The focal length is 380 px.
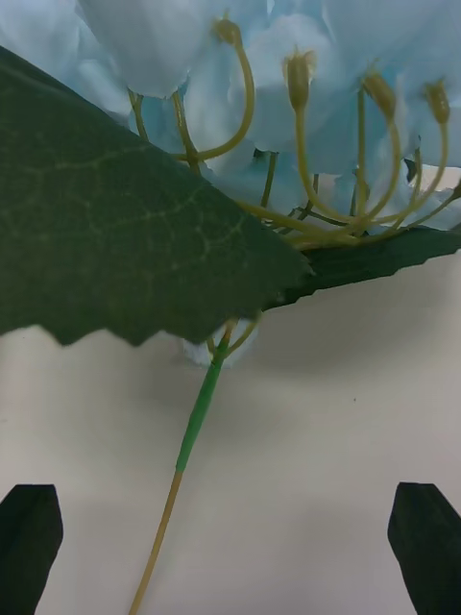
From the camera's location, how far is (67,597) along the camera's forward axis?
0.153 metres

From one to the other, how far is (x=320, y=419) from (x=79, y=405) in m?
0.106

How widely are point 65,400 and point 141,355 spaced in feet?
0.119

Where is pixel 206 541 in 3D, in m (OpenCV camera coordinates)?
(-0.009, 0.101, 0.161)

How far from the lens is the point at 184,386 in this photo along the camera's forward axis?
0.164 metres

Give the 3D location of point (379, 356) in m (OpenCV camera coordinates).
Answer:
(0.071, 0.023, 0.176)

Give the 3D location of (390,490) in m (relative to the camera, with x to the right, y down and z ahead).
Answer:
(0.075, 0.085, 0.173)

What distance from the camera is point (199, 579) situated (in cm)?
16.0

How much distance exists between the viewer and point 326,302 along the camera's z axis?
0.570 feet

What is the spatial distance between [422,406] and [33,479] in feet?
0.575

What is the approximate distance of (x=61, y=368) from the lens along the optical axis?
0.158m

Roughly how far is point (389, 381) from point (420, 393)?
0.017m

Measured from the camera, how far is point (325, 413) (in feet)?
0.561

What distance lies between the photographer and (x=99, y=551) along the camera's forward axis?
0.156m

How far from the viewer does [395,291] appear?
0.179 metres

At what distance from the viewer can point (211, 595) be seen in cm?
16.0

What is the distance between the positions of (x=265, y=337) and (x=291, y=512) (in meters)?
0.079
